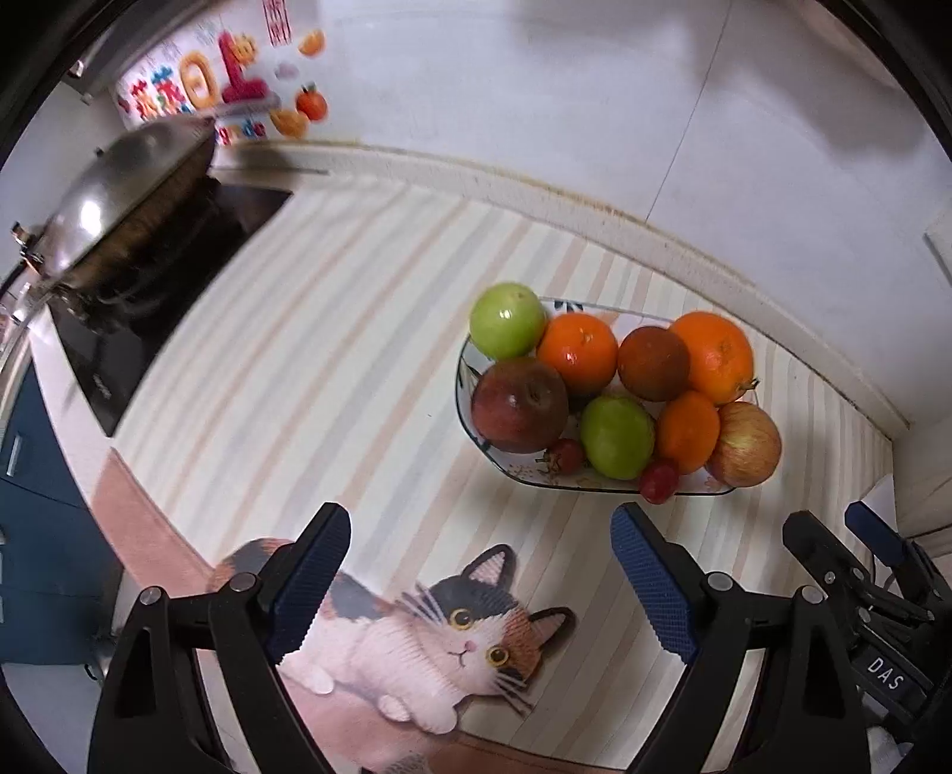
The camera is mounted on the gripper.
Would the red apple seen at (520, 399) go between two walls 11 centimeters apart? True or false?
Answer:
True
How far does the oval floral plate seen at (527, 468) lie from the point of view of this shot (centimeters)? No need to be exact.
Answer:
Around 25 centimeters
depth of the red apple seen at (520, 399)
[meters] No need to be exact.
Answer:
Around 0.22 meters
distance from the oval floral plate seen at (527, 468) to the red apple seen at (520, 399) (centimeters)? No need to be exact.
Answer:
Around 6 centimeters
